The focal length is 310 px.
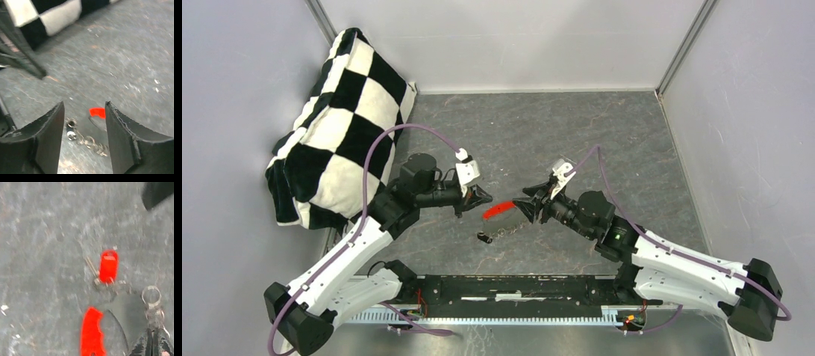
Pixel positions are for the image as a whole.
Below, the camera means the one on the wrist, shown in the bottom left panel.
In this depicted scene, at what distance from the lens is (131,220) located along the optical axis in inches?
17.25

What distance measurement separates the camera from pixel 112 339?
1.218 ft

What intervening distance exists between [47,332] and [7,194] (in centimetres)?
21.7

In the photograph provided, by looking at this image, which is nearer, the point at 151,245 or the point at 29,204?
the point at 151,245

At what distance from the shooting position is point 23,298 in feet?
1.361

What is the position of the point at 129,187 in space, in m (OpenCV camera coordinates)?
(0.063, -0.119, 0.462)

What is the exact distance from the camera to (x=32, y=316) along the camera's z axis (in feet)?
1.320

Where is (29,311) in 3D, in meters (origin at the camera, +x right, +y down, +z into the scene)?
(-0.068, 0.054, 0.406)

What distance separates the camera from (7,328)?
0.402 m

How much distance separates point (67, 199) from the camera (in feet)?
1.543

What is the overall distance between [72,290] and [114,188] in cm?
16.7

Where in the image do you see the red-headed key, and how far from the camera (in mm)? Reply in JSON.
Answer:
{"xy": [108, 265], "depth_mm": 412}

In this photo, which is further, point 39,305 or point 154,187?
point 39,305

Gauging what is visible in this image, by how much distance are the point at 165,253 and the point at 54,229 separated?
6.16 inches

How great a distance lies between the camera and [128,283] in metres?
0.398

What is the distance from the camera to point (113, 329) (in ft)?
1.234

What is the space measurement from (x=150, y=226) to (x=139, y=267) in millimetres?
63

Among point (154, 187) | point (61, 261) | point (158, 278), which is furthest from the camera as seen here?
point (61, 261)
